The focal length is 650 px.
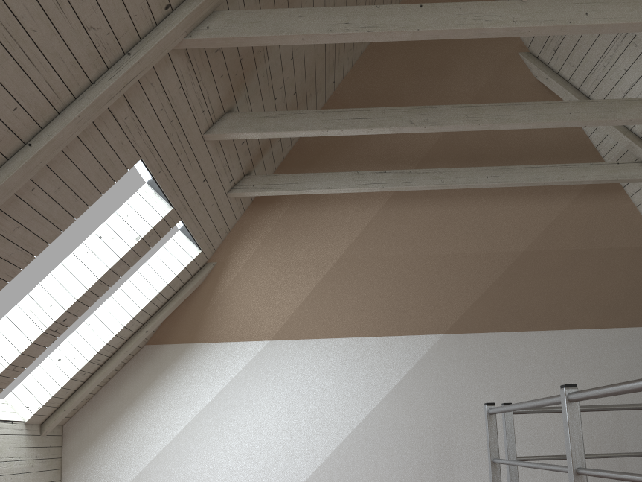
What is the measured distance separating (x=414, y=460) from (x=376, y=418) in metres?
0.32

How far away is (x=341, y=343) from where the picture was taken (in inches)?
147

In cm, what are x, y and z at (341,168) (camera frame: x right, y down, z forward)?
(11, -36, 343)

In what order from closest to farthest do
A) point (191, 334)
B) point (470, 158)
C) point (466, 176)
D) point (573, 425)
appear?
point (573, 425), point (466, 176), point (470, 158), point (191, 334)

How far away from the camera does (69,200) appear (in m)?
2.16

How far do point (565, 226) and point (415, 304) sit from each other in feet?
2.96

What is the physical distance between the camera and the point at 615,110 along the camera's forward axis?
8.46ft

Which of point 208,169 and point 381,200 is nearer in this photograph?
point 208,169

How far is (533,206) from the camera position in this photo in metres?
3.51

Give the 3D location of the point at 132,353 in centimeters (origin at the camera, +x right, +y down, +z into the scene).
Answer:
(-107, 64, 368)

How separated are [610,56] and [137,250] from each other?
7.14ft

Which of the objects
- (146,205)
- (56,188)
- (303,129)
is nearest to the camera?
(56,188)

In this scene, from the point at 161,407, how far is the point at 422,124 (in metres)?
2.18

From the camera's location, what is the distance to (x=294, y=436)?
3588mm

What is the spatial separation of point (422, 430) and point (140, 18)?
8.61 feet

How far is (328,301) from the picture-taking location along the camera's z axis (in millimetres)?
3675

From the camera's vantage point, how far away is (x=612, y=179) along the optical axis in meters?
3.15

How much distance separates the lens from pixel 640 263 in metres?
3.63

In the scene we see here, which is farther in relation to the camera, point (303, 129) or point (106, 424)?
point (106, 424)

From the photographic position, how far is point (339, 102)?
3.32 meters

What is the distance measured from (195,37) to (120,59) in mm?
232

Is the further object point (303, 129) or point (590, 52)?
point (590, 52)

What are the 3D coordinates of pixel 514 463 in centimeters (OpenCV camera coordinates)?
(59, 68, 194)
